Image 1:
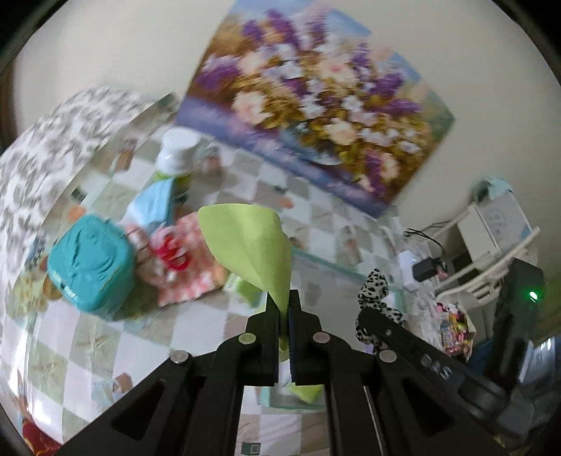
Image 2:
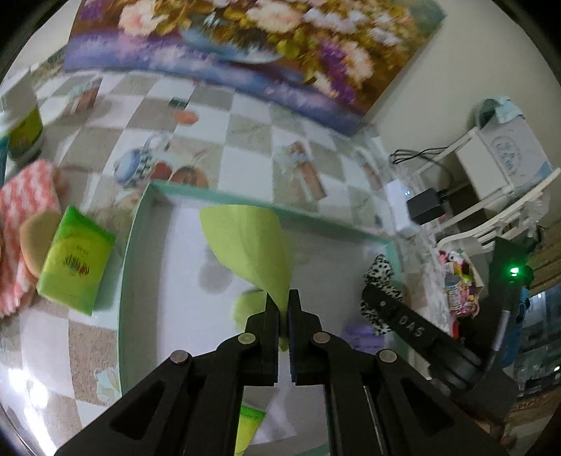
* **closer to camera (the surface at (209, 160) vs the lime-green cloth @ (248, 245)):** the lime-green cloth @ (248, 245)
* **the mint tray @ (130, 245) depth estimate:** 12 cm
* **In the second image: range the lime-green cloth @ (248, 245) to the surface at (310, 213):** 15 cm
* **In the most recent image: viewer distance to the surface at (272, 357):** 7 cm
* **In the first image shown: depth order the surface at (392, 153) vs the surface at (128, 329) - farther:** the surface at (392, 153)
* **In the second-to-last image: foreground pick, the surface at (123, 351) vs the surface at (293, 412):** the surface at (123, 351)
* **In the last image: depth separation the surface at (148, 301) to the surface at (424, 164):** 43 cm
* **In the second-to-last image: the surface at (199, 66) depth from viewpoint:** 34 cm
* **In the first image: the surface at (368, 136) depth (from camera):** 45 cm
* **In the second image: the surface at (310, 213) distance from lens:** 26 cm
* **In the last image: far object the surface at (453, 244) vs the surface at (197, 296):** the surface at (453, 244)
